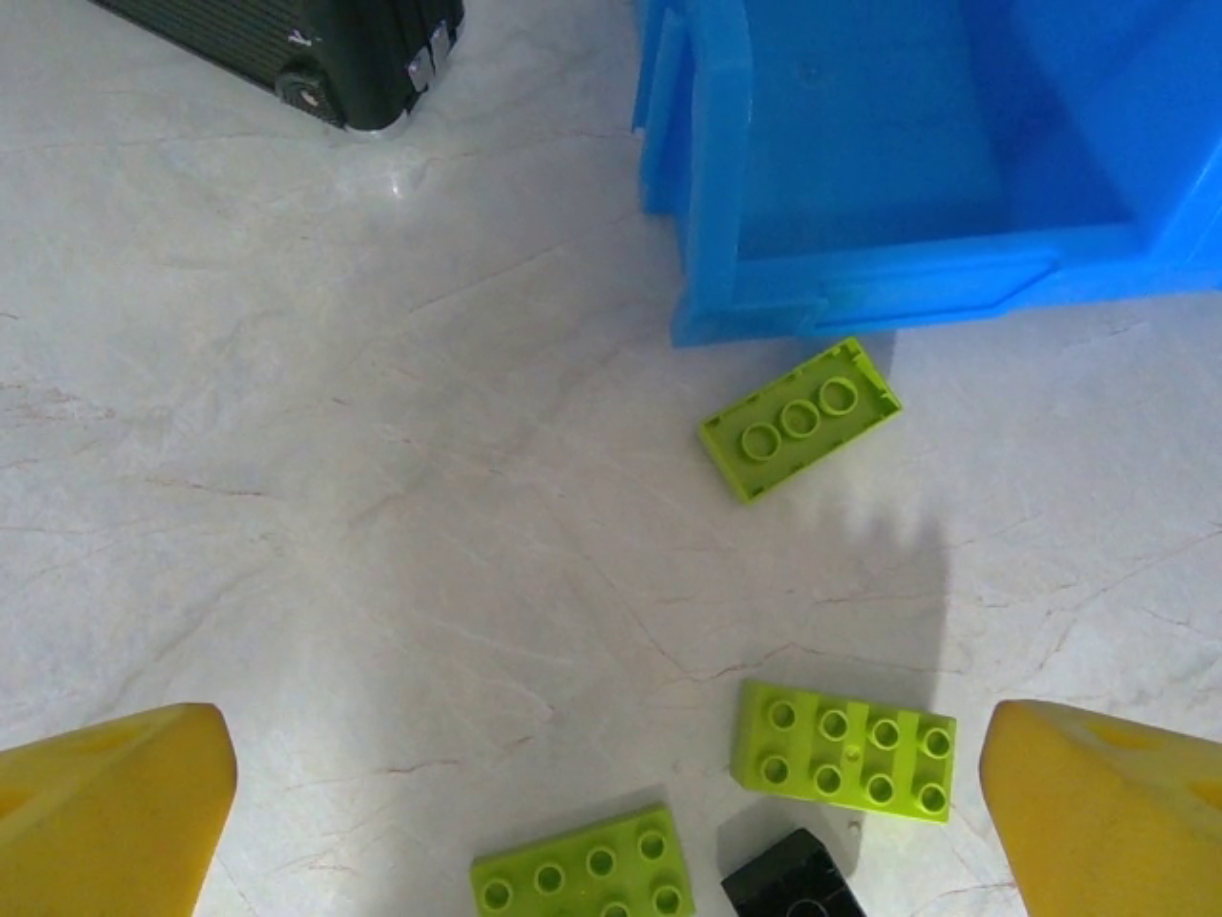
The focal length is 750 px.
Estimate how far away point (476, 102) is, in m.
0.282
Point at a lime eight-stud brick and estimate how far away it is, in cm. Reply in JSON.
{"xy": [617, 868], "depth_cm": 22.4}
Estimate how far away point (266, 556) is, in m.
0.247
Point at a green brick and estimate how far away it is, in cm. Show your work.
Position in the image: (799, 419)
Edge pixels: (719, 466), (878, 370)
Span in the image = sqrt((878 - 719)^2 + (466 - 370)^2) = 186 px
Actual span ≈ 6.5 cm
Depth = focal length * actual span / span in the image = 750 * 6.5 / 186 = 26.2 cm
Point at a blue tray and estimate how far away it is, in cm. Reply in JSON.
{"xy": [867, 163], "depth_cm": 28.3}
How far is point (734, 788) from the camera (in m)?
0.241
